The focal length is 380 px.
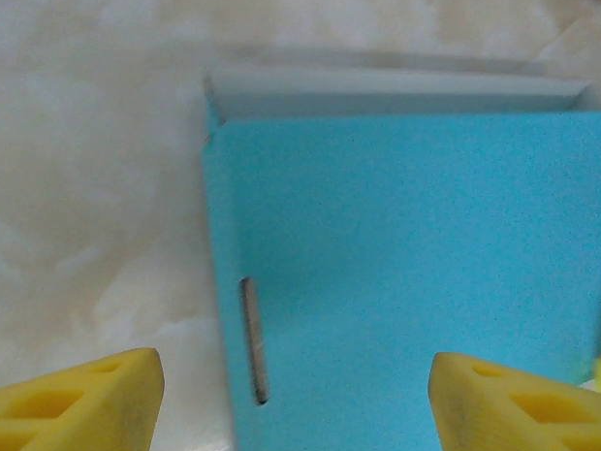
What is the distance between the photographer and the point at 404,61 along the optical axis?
0.17 meters

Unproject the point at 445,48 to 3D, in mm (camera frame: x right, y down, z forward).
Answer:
(69, -85, 183)

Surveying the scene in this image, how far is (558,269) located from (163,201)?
0.17m

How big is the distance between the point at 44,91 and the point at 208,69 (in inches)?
2.10

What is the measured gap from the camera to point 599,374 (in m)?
0.18

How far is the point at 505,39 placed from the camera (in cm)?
20.0

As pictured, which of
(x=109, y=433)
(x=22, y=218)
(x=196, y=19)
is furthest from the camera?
(x=196, y=19)

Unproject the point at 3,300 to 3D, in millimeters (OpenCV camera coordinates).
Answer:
(-91, 23, 113)

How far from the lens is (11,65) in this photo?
11.3 centimetres

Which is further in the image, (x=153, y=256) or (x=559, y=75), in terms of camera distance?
(x=559, y=75)

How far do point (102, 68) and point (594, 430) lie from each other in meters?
0.15

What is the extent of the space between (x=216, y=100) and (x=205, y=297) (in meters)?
0.07

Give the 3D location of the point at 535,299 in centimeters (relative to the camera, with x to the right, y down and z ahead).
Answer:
(10.1, 3.2, 16.3)

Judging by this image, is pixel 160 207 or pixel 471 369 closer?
pixel 471 369

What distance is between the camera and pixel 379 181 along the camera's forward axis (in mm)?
127

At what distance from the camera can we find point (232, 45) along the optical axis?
5.55 inches

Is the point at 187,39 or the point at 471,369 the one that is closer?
the point at 471,369

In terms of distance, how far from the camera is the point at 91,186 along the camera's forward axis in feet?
0.40

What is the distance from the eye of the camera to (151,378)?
87mm

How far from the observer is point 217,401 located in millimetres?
140

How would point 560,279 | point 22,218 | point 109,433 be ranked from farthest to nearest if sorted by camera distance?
point 560,279 → point 22,218 → point 109,433

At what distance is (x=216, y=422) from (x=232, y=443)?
0.037 feet

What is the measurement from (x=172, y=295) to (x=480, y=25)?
0.19 meters
